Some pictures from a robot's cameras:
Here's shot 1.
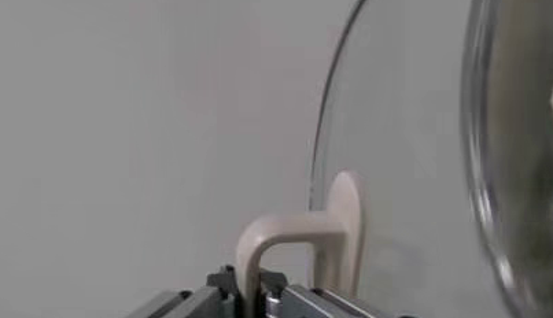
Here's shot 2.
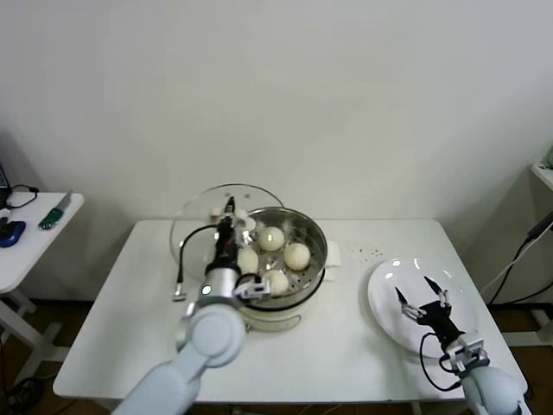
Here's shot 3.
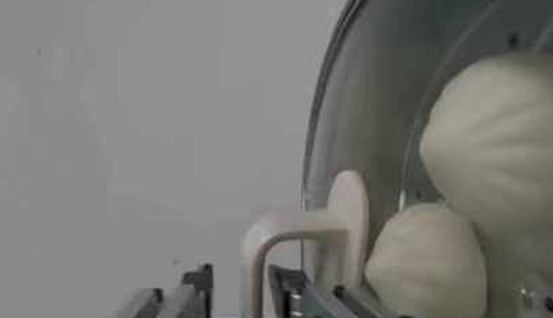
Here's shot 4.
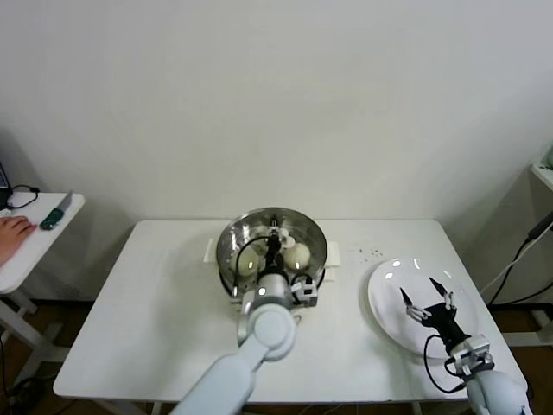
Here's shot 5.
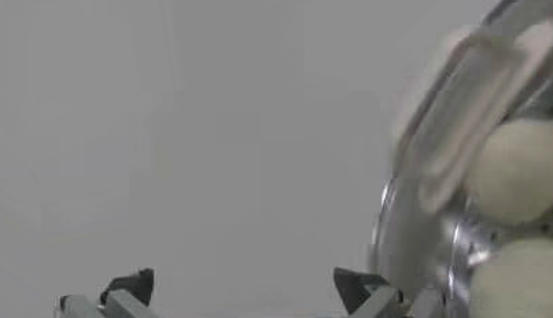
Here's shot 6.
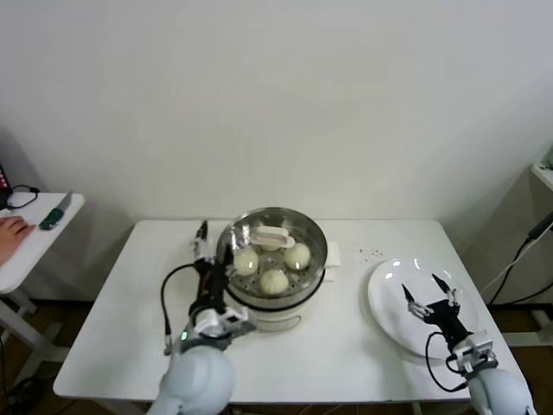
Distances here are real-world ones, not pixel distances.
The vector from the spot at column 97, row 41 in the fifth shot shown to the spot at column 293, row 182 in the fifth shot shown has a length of 30.5 cm.
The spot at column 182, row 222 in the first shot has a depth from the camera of 53.4 cm.
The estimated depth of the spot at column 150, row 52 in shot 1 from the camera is 51.1 cm.
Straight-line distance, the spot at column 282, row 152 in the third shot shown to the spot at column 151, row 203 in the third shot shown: 15.2 cm.
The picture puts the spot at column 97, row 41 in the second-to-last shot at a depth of 54.8 cm.
